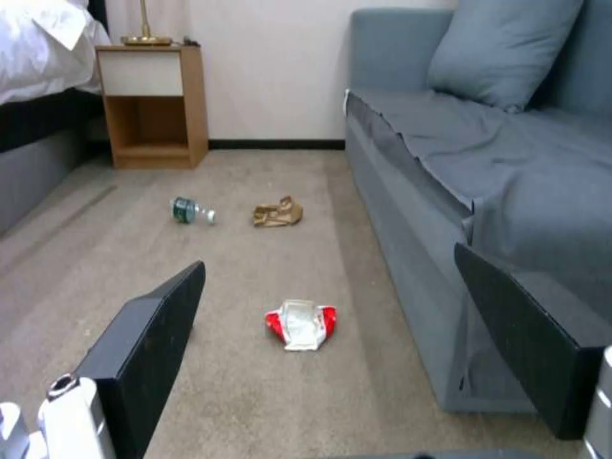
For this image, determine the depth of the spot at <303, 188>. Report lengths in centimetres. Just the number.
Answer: 140.7
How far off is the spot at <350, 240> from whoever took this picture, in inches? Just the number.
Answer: 41.0
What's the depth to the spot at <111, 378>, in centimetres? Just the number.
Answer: 7.0
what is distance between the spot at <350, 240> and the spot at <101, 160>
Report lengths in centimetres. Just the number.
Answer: 144.3
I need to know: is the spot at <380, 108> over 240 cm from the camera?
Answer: no
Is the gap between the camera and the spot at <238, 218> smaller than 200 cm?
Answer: yes
